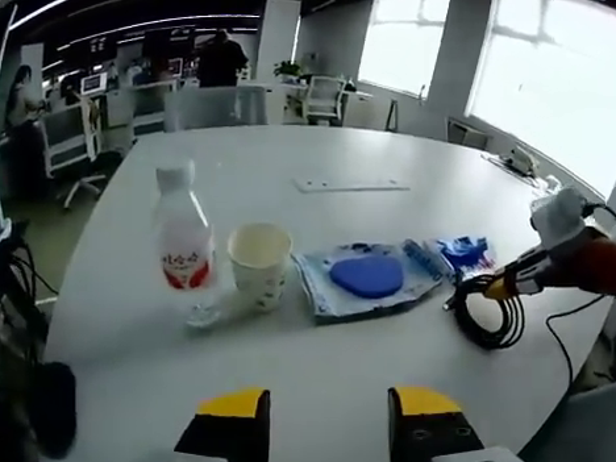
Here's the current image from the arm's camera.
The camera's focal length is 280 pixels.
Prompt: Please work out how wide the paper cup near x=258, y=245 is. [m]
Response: It's about 0.052 m across.

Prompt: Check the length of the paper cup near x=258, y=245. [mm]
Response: It's 95 mm long.

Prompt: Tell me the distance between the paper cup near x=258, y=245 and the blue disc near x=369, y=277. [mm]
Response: Roughly 153 mm.

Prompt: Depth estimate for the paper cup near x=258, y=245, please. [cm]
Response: The depth is 30.7 cm.

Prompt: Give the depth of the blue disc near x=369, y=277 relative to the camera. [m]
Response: The blue disc near x=369, y=277 sits about 0.373 m away.

